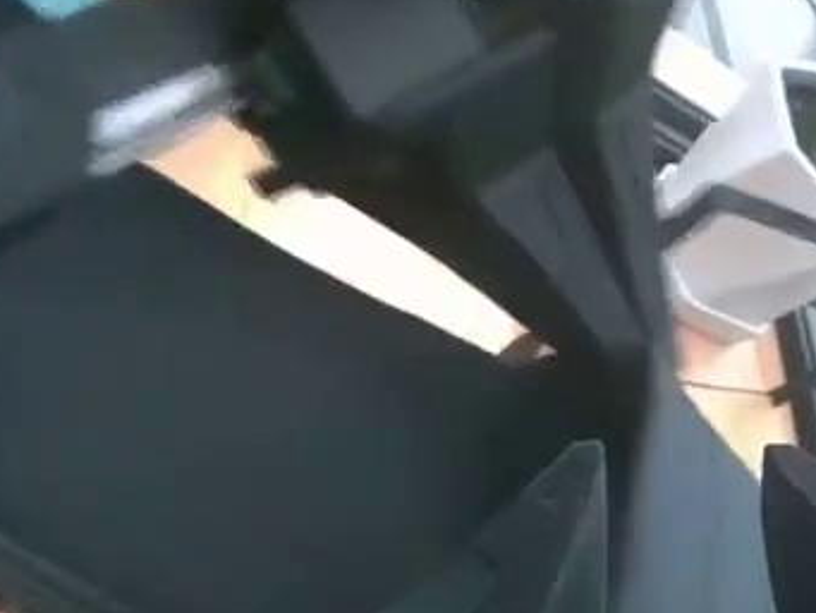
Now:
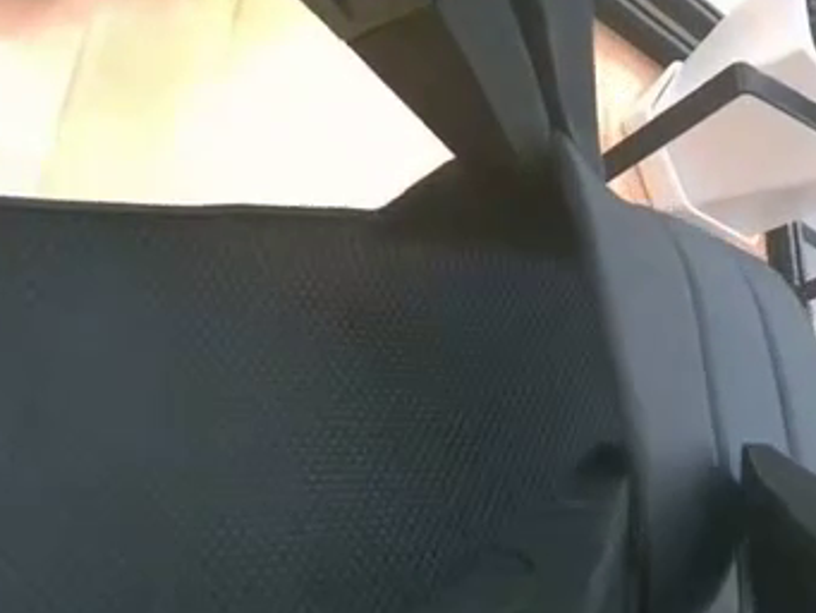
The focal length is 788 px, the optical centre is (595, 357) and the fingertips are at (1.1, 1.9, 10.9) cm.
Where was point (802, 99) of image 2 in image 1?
[783, 210]
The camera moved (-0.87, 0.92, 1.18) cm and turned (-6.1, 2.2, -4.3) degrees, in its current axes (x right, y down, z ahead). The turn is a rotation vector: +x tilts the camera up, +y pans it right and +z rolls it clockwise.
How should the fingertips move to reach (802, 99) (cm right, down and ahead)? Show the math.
Same point in image 1: (783, 210)
Lens distortion: small
With the camera's turn undone = (783, 210) rotated by (6.1, -2.2, 4.3) degrees = (769, 137)
Shift in y = 137 - 99 = 38 px
Pixels from centre = 137 - 357 = -220 px
Depth = (focal length · move down - pixels from centre · move ahead) / shift = (788 · 0.92 - (-220) · 1.18) / 38 = (724.96 - (-259.6)) / 38 = 984.56 / 38 = 25.9 cm
Right of the camera = (x - centre x) · depth / focal length = (802 - 595) · 25.9 / 788 = 6.8 cm
Down from the camera = (y - centre y) · depth / focal length = (99 - 357) · 25.9 / 788 = -8.5 cm
Offset = (right, down, depth) - fingertips = (6.8, -8.5, 25.9) - (1.1, 1.9, 10.9) = (5.7, -10.4, 15.0) cm
Would closing now pinch that exact spot? no
